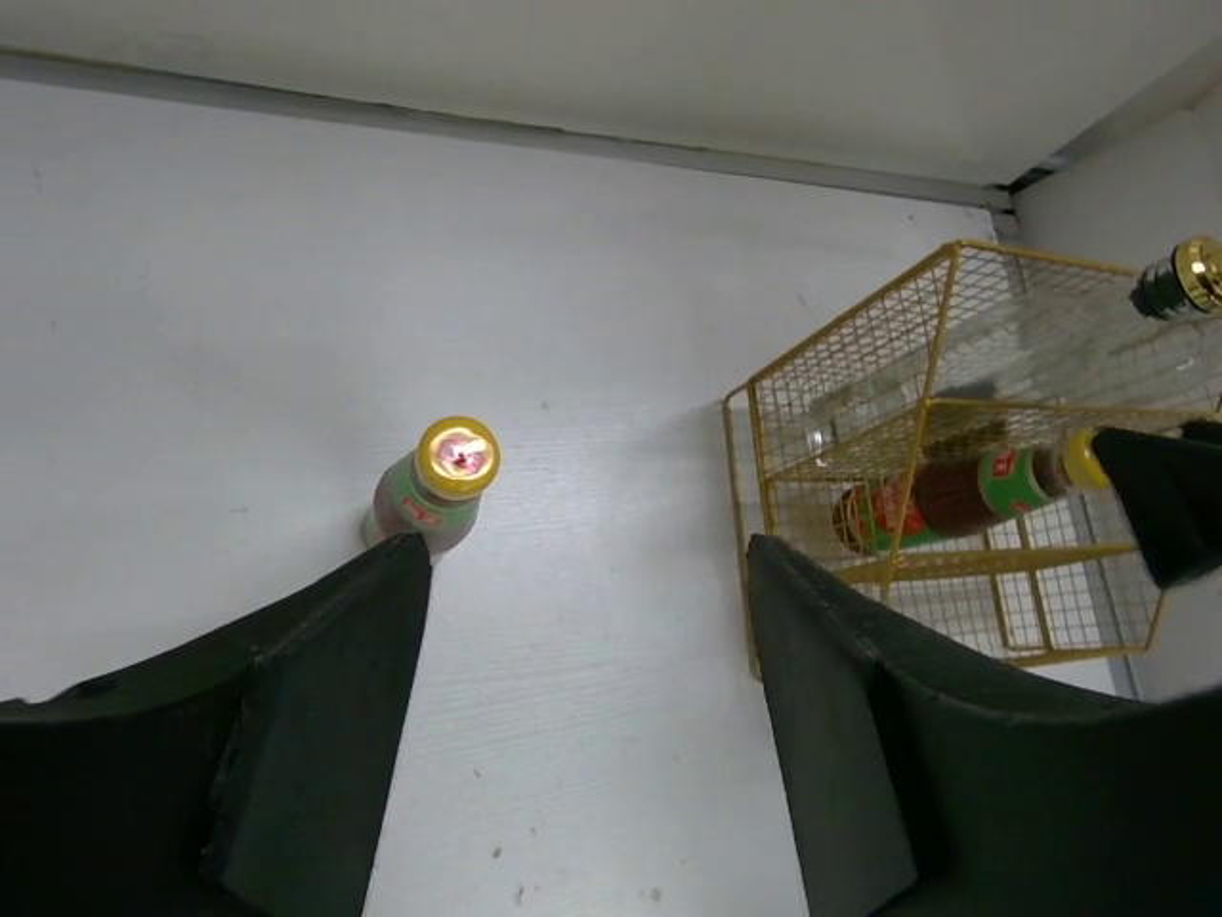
(1) Ignore everything else; how wide is the jar lid at (455, 453)?
Solution: 32 millimetres
(2) Can you tell how far the sauce bottle at (430, 491) is from the camera?
Solution: 313 millimetres
(3) What distance is there between the jar lid at (455, 453) and the sauce bottle at (430, 491)?
Solution: 26 millimetres
